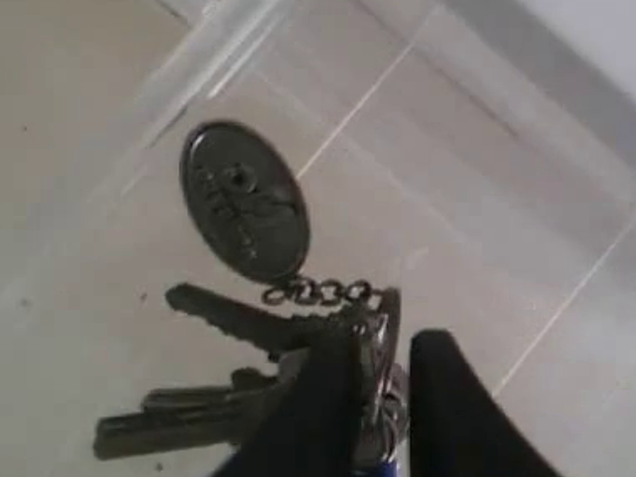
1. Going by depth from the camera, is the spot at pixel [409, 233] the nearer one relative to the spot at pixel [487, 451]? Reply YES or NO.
NO
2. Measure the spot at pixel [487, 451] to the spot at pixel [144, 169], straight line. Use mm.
257 millimetres
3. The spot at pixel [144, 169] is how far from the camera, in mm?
327 millimetres
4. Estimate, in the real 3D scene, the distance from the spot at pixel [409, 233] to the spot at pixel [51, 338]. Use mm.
144 millimetres
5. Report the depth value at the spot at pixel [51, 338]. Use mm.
321 millimetres
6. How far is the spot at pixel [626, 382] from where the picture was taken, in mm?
365 millimetres
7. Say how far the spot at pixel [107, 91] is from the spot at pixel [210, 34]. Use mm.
45 millimetres
